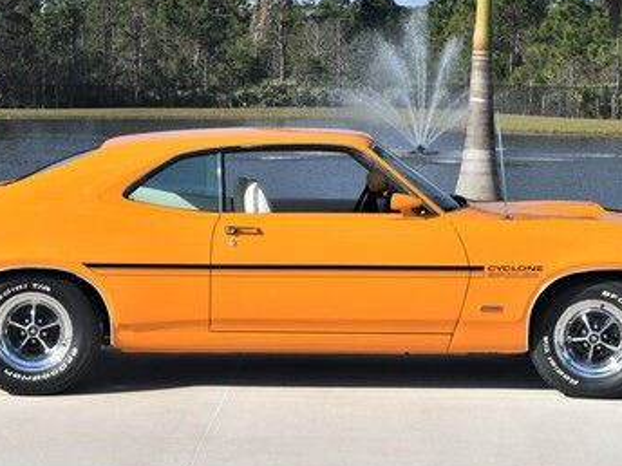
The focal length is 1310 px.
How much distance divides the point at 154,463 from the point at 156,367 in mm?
1815

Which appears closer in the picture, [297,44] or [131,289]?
[131,289]

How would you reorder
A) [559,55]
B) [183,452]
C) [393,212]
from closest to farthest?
[183,452] < [393,212] < [559,55]

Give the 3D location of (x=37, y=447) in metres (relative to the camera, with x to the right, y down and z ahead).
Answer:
(-1.18, 0.92, 5.61)

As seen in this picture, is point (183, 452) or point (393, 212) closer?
point (183, 452)

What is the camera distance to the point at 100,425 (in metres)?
5.96

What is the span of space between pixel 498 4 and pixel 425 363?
67.2m

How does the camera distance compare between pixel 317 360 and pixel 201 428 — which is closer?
pixel 201 428

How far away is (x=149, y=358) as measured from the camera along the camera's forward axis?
7.39 m

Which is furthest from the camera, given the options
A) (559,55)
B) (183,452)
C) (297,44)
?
(297,44)

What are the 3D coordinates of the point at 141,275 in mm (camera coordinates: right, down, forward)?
(-823, 207, 6354)

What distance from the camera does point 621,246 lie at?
6.43 m

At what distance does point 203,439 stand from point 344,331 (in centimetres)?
100

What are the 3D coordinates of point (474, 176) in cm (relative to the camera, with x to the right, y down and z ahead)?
(210, -73, 1677)

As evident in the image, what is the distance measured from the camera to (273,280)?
6320 mm

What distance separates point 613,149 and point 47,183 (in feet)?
111

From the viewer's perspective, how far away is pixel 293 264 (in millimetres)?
6312

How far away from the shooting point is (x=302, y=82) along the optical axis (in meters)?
73.7

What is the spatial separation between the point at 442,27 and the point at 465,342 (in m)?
72.3

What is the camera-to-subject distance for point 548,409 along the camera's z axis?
20.9 feet

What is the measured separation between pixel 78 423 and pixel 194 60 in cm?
7373

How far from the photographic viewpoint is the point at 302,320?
636 centimetres

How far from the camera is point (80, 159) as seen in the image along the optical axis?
6594 millimetres
